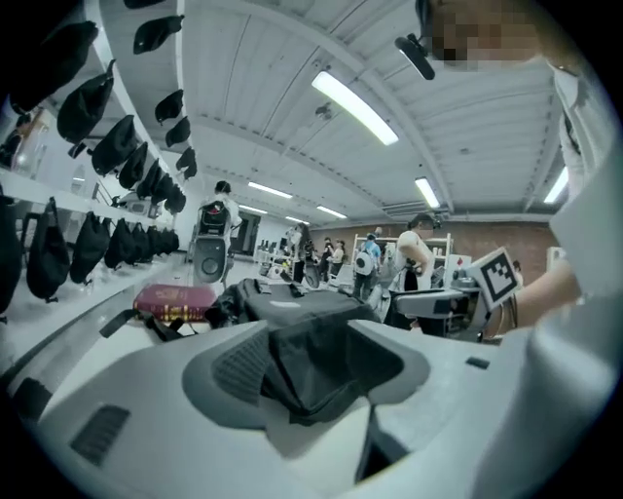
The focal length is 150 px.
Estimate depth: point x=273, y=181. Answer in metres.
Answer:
3.96 m.
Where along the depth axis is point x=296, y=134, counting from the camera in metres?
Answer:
1.95 m.
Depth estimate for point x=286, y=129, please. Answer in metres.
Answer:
1.97 m.
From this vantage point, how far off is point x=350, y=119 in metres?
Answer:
1.59 m.
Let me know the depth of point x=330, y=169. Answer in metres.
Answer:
2.95 m.
